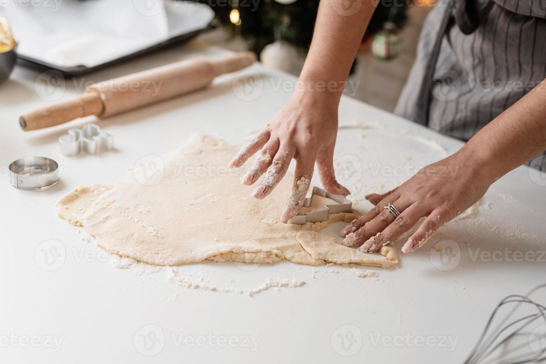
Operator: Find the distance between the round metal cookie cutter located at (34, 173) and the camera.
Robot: The camera is 97.9 centimeters from the round metal cookie cutter located at (34, 173).
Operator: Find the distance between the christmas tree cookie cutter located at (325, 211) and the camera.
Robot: The camera is 93.2 centimeters from the christmas tree cookie cutter located at (325, 211).
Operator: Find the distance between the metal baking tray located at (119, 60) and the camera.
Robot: The camera is 126.3 centimeters from the metal baking tray located at (119, 60).
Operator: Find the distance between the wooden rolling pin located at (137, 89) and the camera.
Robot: The camera is 114.3 centimeters from the wooden rolling pin located at (137, 89).
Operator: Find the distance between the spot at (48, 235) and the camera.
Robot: The camera is 88.0 centimeters from the spot at (48, 235).
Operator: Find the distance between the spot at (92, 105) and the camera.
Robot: The camera is 109.3 centimeters from the spot at (92, 105).
